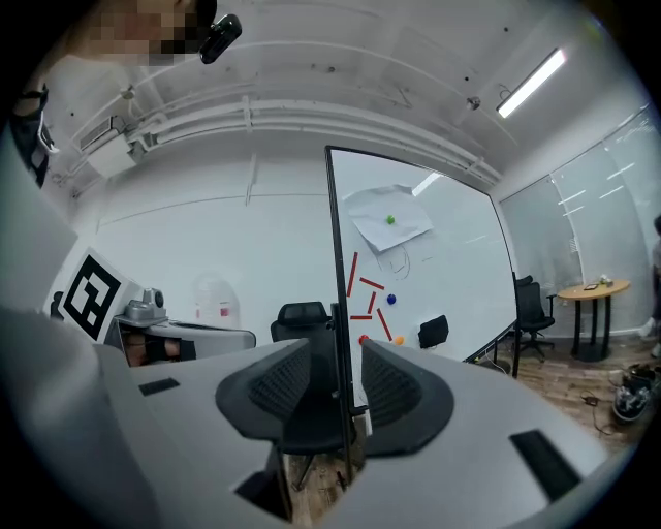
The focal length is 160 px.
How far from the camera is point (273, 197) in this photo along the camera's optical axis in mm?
1433

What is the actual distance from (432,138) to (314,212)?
1658mm

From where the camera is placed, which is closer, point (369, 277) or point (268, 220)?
point (369, 277)

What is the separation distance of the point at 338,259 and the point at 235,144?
2222 mm

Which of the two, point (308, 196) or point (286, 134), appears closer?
point (308, 196)

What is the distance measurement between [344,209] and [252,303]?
1.117 m

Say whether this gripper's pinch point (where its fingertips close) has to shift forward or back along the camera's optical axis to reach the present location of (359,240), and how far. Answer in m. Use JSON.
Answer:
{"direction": "forward", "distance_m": 0.351}

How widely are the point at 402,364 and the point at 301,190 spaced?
66.18 inches

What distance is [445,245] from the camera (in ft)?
1.765

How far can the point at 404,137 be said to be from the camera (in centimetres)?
142.9

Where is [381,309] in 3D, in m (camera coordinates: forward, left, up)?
(0.424, -0.141, -0.132)

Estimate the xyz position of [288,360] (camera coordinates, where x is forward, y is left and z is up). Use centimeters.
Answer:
(7.3, 2.3, -5.1)

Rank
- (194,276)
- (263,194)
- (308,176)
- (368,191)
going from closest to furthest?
(368,191) < (194,276) < (263,194) < (308,176)

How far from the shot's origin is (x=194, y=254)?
1166 mm

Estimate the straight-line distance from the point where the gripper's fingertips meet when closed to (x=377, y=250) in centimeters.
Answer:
39.3

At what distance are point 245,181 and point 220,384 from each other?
1884 millimetres

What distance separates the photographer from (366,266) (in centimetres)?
44.3

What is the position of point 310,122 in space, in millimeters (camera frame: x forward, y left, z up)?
(1208, 215, 1376)

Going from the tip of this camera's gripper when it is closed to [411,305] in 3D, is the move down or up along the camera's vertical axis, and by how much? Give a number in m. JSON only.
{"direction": "down", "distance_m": 0.079}

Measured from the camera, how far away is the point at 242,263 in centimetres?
123.9

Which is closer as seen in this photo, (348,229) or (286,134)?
(348,229)

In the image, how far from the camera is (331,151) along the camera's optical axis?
1.708 feet

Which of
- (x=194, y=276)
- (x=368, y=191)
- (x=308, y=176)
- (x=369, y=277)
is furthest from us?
(x=308, y=176)

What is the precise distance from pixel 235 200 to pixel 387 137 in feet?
5.913

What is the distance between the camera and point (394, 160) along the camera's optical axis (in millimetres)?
587

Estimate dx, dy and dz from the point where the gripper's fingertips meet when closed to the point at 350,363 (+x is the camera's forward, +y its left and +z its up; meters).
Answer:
(0.265, -0.056, -0.213)

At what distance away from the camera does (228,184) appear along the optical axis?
138.5 cm
